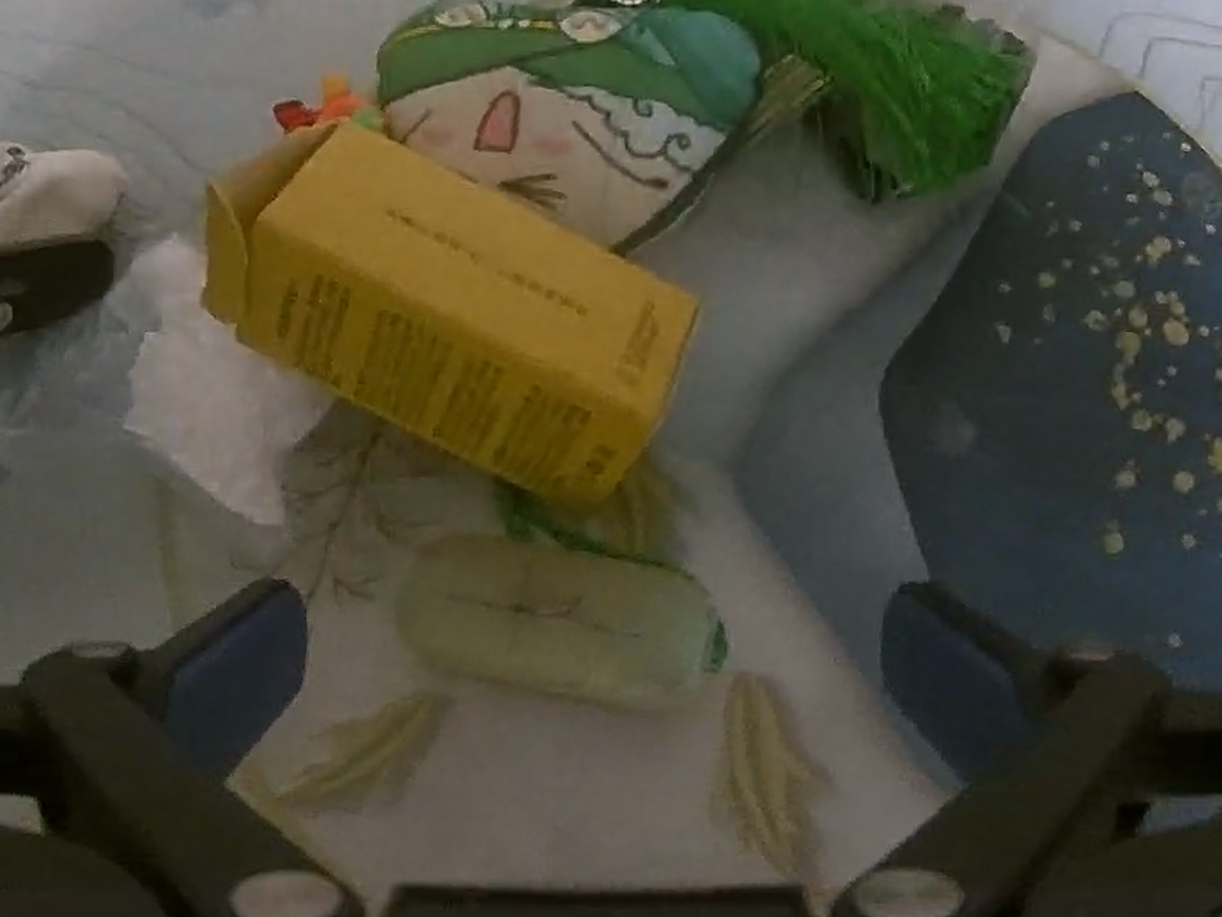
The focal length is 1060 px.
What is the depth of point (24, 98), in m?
0.277
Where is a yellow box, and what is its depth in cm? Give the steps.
Location: (447, 308)
Endpoints: (212, 183), (660, 420)
Span in pixels = √((660 - 212)² + (420 - 183)²) = 507 px
True span ≈ 8.1 cm
Depth = focal length × true span / span in pixels = 1060 × 8.1 / 507 = 16.9 cm
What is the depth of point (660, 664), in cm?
15.7
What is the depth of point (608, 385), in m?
0.161
